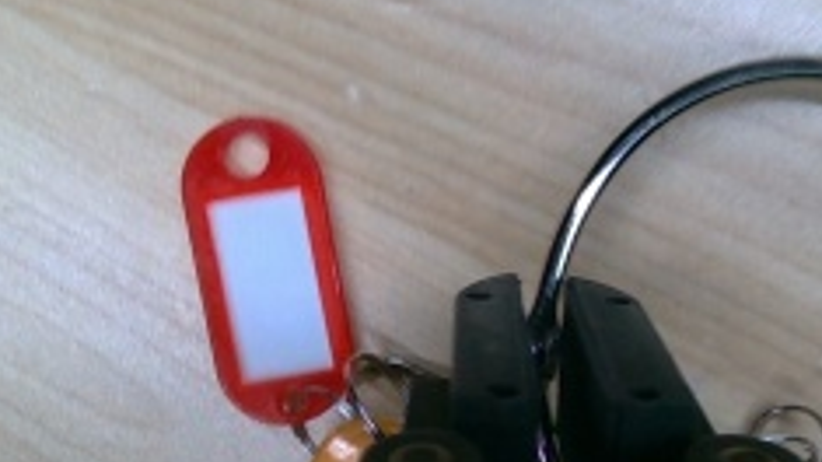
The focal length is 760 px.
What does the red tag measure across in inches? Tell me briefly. Maybe 0.8 inches.
